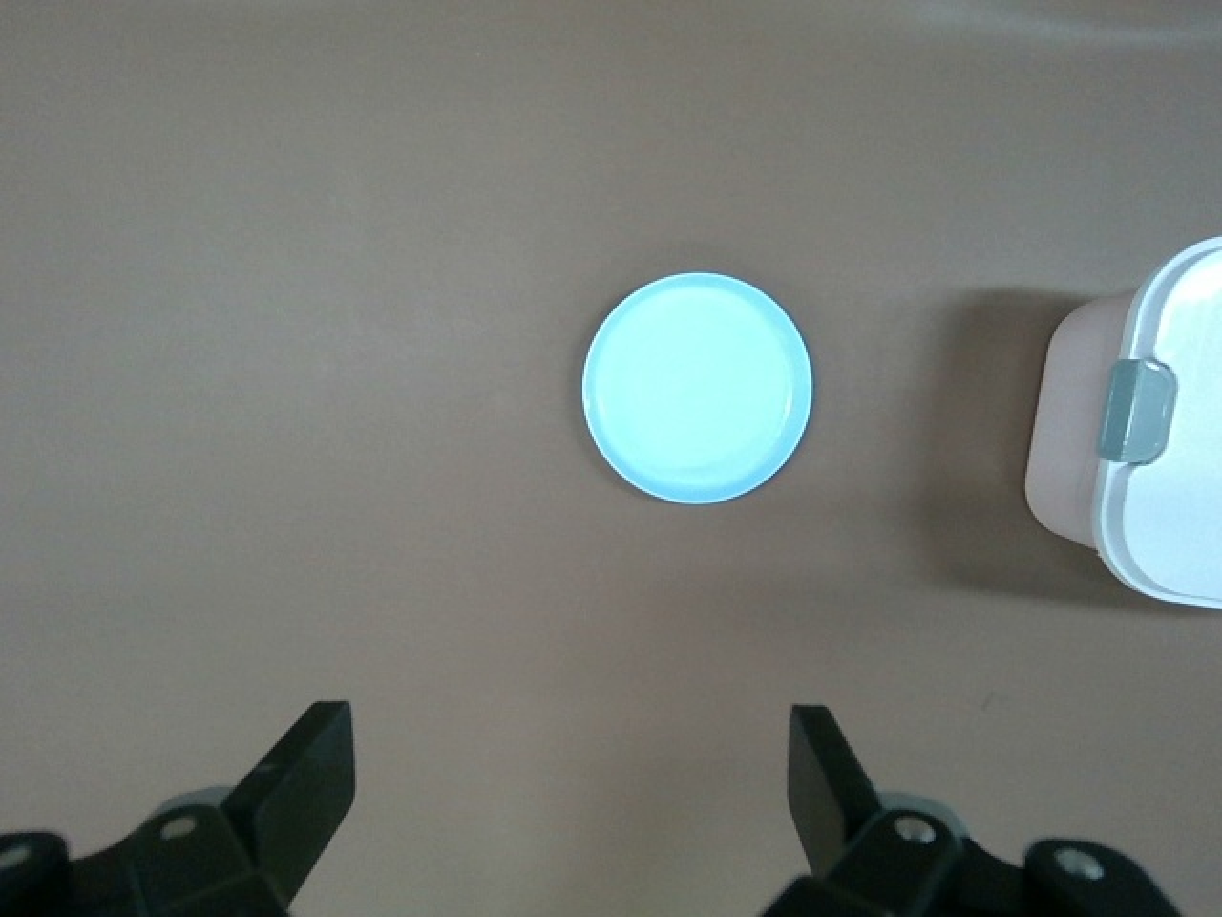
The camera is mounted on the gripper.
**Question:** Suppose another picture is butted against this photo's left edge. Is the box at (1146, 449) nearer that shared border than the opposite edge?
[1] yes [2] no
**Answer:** 2

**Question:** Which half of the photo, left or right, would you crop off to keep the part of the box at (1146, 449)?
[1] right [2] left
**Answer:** 2

